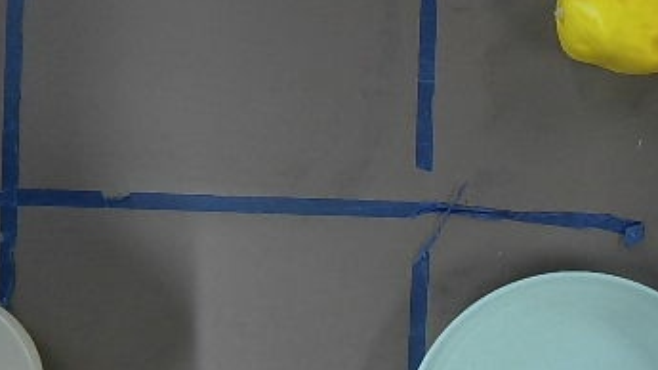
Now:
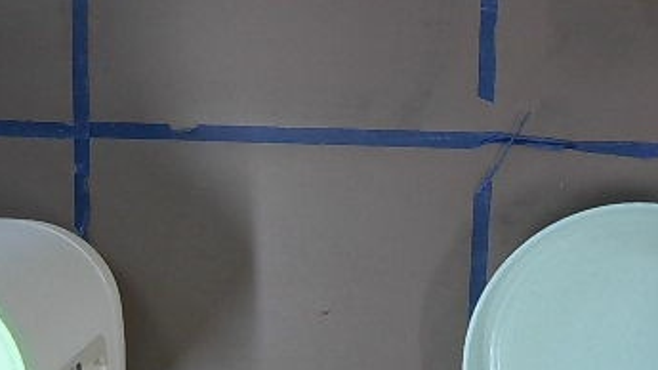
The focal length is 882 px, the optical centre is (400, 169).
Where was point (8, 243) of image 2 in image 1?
out of view
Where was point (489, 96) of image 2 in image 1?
[426, 166]
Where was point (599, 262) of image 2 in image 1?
[537, 332]
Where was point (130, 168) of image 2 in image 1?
[59, 237]
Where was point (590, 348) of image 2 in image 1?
out of view
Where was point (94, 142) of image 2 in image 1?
[22, 209]
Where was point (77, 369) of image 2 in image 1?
out of view
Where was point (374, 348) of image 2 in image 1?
out of view
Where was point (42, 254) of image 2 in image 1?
out of view
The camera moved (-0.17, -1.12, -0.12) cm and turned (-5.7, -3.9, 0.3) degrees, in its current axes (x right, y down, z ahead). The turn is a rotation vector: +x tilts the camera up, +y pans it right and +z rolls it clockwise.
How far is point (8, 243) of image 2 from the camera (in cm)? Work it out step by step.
Same point in image 1: out of view, so can't triangulate
Depth by eye: about 46.4 cm
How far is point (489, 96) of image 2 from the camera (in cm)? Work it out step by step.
Same point in image 1: (426, 166)
Lens distortion: small
With the camera's turn undone = (426, 166) rotated by (5.7, 3.9, -0.3) degrees = (486, 77)
Parallax in y = 77 - 96 = -19 px
Pixels from centre = 77 - 169 = -92 px
Depth = (focal length * move down - pixels from centre * move ahead) / parallax = (882 * (-1.12) - (-92) * (-0.12)) / (-19) = (-987.84 - 11.04) / (-19) = -998.88 / (-19) = 52.6 cm
